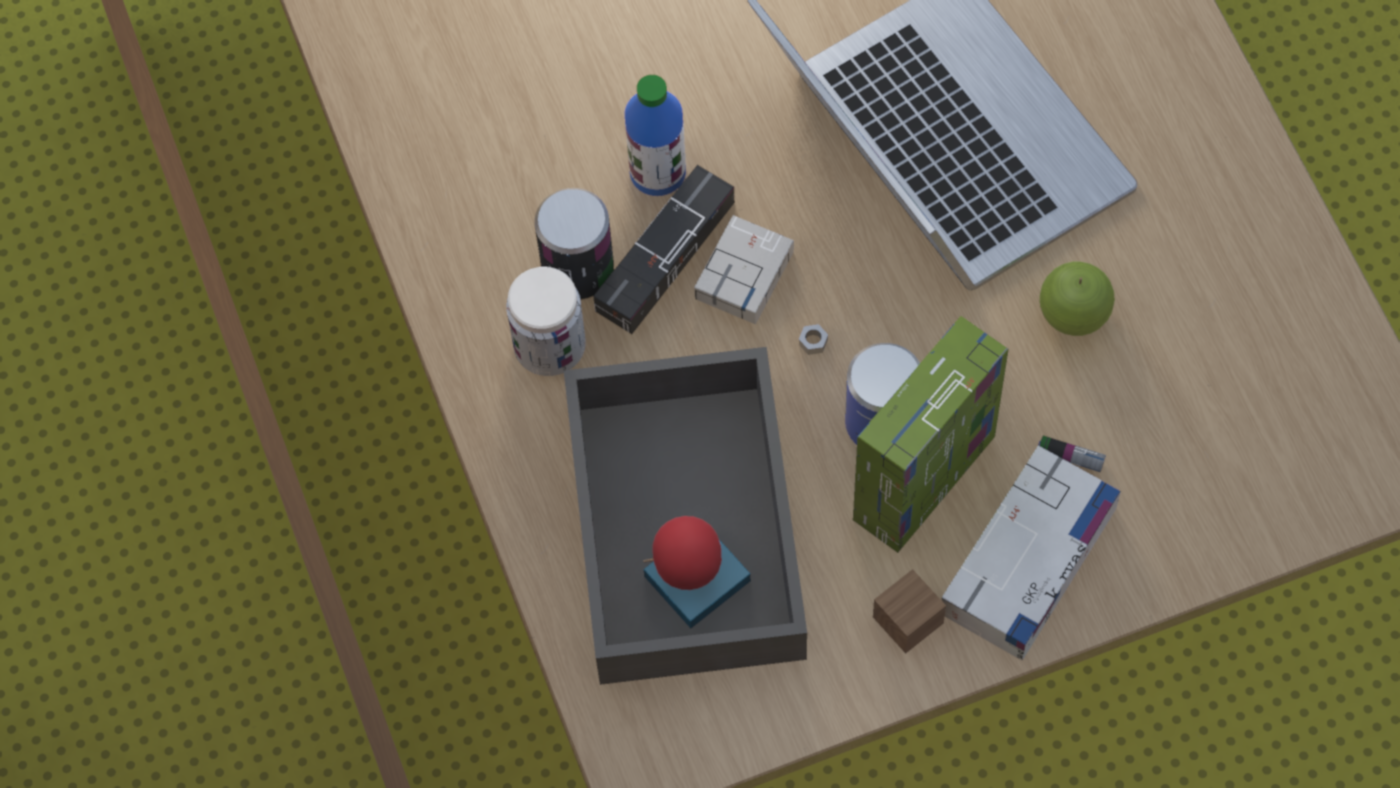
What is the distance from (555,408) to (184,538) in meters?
0.87

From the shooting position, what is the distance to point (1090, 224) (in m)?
3.16

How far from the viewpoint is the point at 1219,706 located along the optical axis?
3.67 meters

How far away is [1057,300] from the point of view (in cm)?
305.9

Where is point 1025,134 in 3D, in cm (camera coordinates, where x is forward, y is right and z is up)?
(319.2, 33.6, 26.8)

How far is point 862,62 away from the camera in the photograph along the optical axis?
323.1cm

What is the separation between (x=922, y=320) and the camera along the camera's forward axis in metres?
3.12

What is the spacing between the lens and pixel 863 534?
3.02m

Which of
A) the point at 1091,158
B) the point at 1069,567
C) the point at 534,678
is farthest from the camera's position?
the point at 534,678

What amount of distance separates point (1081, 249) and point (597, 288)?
19.45 inches

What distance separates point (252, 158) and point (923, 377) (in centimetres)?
141.5

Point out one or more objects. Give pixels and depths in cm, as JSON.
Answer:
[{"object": "battery", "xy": [1073, 453], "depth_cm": 303.5}, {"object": "box", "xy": [928, 434], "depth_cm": 284.4}]

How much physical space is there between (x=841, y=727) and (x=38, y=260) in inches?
58.68

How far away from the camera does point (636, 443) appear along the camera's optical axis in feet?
10.06

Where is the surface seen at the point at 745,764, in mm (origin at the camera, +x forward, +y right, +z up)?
(2929, 43, -351)

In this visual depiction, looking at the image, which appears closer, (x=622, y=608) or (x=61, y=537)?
(x=622, y=608)

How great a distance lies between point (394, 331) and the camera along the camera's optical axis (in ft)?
12.79

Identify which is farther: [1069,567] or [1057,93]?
[1057,93]
